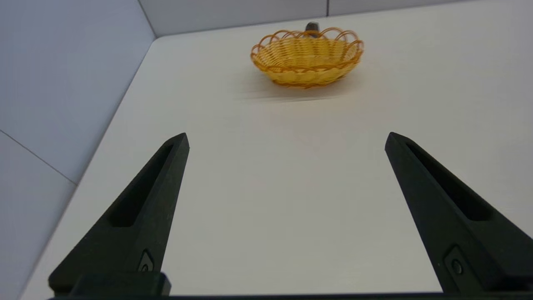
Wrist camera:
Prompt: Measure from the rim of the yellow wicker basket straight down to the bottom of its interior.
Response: 40 millimeters

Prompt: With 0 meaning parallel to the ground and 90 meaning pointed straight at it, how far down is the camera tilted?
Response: 50°

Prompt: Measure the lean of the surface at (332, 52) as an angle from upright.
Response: 38°

